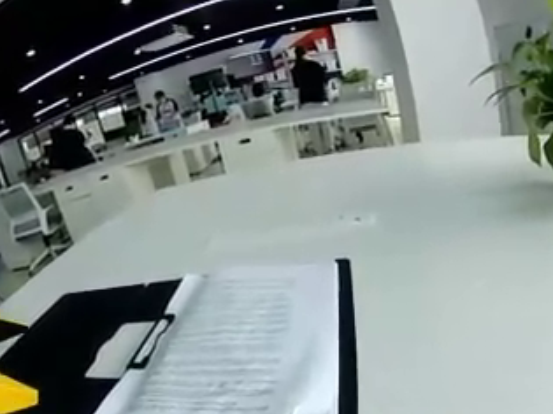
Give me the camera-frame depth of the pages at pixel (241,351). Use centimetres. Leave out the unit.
32.8
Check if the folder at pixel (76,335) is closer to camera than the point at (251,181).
Yes
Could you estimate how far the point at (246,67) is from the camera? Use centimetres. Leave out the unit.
509.5
